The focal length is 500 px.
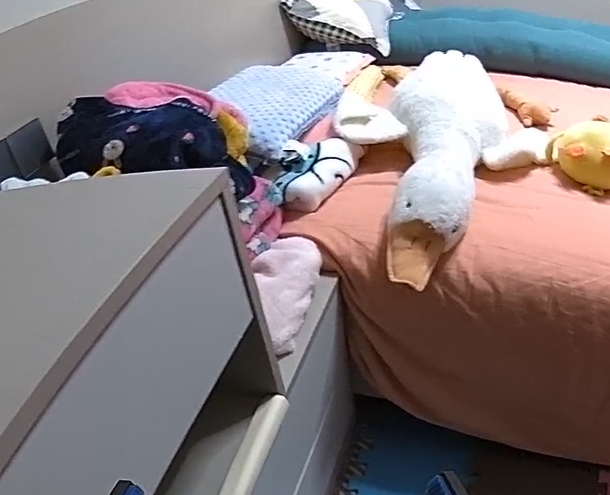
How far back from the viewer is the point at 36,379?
0.26 meters

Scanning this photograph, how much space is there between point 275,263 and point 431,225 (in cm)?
24.9

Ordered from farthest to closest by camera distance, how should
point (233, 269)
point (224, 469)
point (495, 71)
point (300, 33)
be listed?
point (300, 33)
point (495, 71)
point (224, 469)
point (233, 269)

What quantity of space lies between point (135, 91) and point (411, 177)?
0.49 m

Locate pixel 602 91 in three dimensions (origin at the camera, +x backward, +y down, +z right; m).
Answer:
(-1.482, -0.622, 1.046)

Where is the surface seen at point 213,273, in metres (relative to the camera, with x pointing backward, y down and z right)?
(-0.454, 0.023, -0.084)

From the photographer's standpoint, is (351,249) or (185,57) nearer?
(351,249)

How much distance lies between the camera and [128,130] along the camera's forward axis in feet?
2.31

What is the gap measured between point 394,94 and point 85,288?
951mm

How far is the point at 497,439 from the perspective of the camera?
876 mm

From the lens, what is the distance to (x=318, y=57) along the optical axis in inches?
64.77

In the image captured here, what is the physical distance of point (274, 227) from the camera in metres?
0.86

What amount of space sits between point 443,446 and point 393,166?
0.60m

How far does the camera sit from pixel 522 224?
818 mm

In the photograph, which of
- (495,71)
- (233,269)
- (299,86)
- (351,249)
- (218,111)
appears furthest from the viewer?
(495,71)

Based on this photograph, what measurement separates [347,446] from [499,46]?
58.61 inches

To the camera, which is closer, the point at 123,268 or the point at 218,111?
the point at 123,268

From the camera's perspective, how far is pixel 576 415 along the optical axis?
0.78 meters

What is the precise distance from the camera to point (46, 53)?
2.545 feet

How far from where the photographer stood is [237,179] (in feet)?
2.56

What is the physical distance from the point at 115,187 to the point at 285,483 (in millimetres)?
464

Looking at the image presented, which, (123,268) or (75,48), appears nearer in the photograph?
(123,268)

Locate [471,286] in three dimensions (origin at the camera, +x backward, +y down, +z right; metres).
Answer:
(-0.760, 0.055, 0.267)
